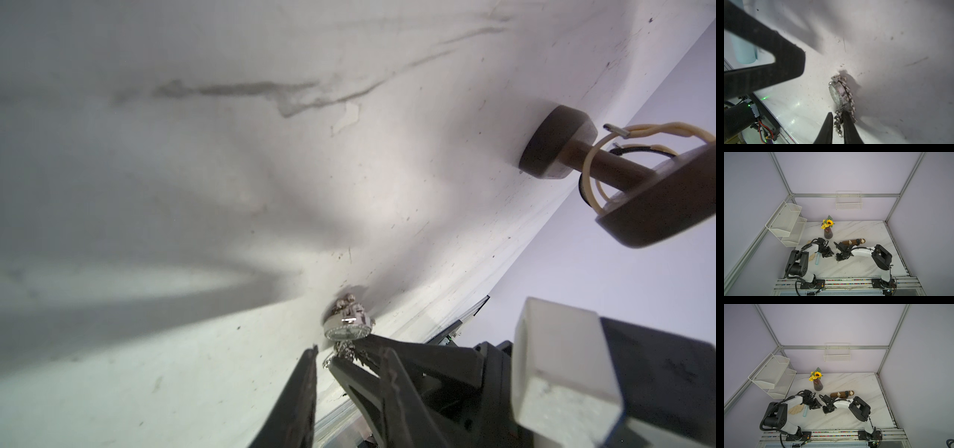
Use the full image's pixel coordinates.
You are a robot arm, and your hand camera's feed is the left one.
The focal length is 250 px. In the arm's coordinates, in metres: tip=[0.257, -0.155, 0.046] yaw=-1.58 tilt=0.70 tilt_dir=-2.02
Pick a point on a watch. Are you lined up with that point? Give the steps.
Watch: pixel (346, 329)
Going straight down, the gripper lands at: (309, 298)
Gap right in the image ≈ 0.013 m
Gap up in the image ≈ -0.029 m
Image right, in the arm's axes = (cos(yaw), sin(yaw)) = (cos(-1.58), sin(-1.58)) = (-0.009, -1.000)
Image up, in the arm's axes = (-sin(yaw), cos(yaw)) = (1.000, -0.009)
Move = gap right * image right + gap up * image up = 0.013 * (-0.009, -1.000) + (-0.029) * (1.000, -0.009) = (-0.029, -0.013) m
Goal = tip + move = (0.257, -0.155) + (-0.029, -0.013) = (0.228, -0.168) m
Length of the move = sqrt((-0.029)^2 + (-0.013)^2) = 0.032 m
Lined up (within 0.02 m)? 0.032 >= 0.02, so no
